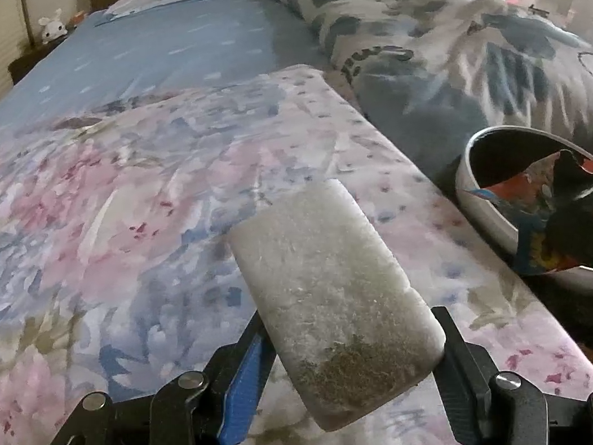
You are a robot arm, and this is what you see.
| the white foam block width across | 2 in. |
